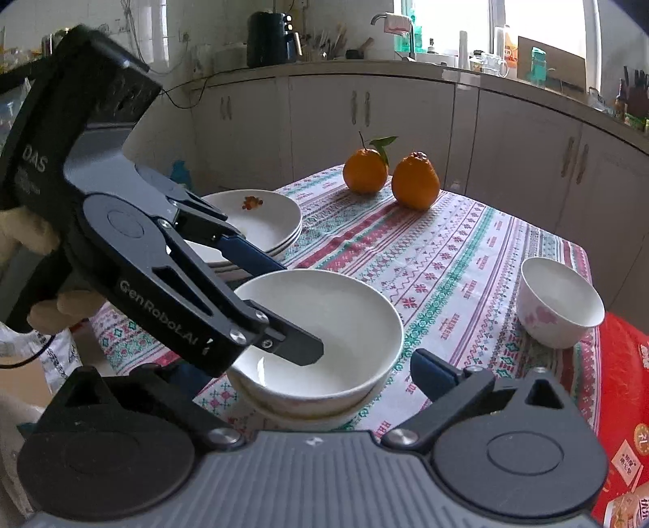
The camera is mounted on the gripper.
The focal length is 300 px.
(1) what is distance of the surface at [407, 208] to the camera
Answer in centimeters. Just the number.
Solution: 47.2
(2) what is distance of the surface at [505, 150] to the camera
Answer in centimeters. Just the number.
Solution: 81.1
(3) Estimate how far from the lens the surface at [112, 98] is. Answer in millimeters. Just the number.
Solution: 91
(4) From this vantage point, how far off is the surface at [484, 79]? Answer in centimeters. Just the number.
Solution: 70.0
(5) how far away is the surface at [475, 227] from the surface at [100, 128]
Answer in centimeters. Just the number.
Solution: 48.5
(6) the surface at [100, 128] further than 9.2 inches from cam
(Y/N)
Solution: N
